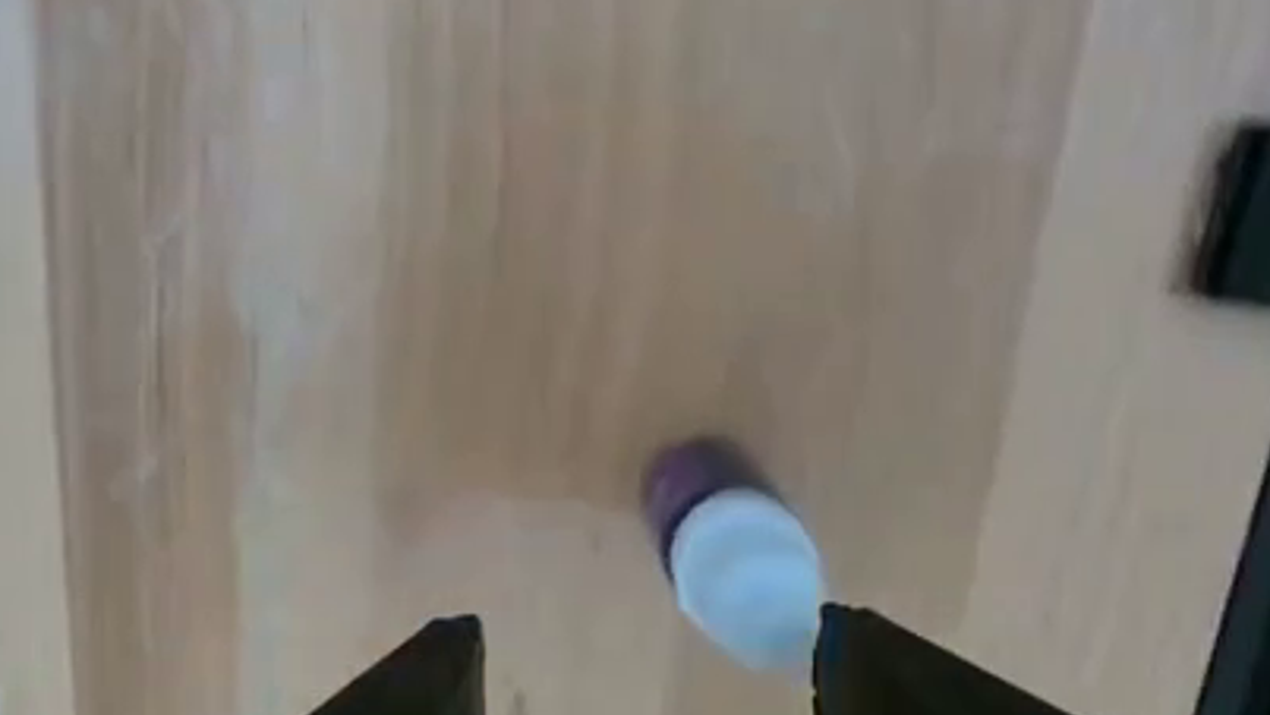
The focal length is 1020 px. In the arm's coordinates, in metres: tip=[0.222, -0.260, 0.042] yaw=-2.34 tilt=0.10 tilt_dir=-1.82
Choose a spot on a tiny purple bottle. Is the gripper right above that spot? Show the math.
Tiny purple bottle: pixel (732, 549)
Spot straight below the gripper: (587, 486)
Gap right in the image ≈ 0.013 m
Gap up in the image ≈ 0.003 m
Image right, in the arm's axes = (cos(yaw), sin(yaw)) = (cos(-2.34), sin(-2.34)) = (-0.696, -0.718)
Image up, in the arm's axes = (-sin(yaw), cos(yaw)) = (0.718, -0.696)
Move = gap right × image right + gap up × image up = 0.013 × (-0.696, -0.718) + 0.003 × (0.718, -0.696) = (-0.007, -0.011) m
Target = tip + move = (0.222, -0.260) + (-0.007, -0.011) = (0.215, -0.271) m
Length of the move = √((-0.007)² + (-0.011)²) = 0.013 m
Lined up (within 0.02 m)? 0.013 < 0.02, so yes
